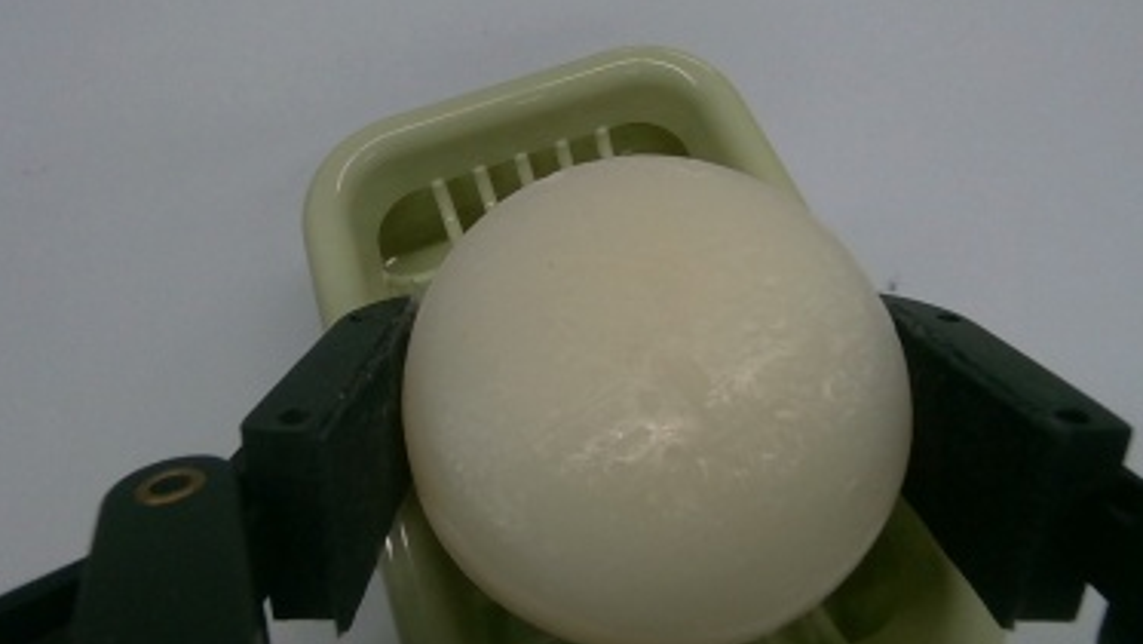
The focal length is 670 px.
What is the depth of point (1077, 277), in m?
0.143
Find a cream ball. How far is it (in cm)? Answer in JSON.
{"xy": [657, 400], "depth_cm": 7.2}
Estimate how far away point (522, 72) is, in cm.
16.8
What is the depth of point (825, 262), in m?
0.083
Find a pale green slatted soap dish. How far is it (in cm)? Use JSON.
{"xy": [427, 170], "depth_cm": 12.9}
